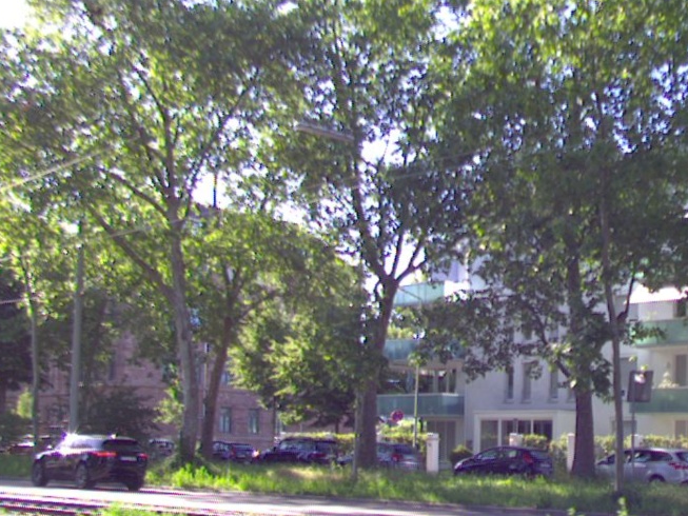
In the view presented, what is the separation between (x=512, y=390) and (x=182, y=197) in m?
20.7

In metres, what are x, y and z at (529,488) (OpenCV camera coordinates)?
(5.15, 6.20, 28.47)

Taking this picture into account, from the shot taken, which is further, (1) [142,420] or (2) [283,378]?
(2) [283,378]

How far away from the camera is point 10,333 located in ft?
179

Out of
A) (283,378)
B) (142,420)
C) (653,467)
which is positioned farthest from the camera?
(283,378)

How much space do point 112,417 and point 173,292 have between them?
641cm

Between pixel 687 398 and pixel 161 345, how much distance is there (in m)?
23.2

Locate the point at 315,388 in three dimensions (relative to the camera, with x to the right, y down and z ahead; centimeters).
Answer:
(-148, 714, 5989)

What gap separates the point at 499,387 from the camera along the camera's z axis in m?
53.1

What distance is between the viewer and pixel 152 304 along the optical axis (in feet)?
145

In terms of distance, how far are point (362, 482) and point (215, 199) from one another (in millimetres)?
19814

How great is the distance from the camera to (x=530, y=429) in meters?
48.8

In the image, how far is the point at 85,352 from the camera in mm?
54119

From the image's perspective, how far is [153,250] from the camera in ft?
122

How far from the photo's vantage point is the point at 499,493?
25639 millimetres

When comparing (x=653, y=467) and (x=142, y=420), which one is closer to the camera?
(x=653, y=467)

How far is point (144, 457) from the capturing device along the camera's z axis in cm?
3249

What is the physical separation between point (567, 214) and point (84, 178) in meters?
15.7

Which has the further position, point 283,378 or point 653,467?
point 283,378

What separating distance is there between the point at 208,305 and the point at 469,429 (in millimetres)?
16393

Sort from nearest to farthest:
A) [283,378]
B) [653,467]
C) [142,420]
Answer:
[653,467]
[142,420]
[283,378]

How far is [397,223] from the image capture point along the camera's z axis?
35.9 m

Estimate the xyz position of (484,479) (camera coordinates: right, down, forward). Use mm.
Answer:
(4279, 6573, 31548)
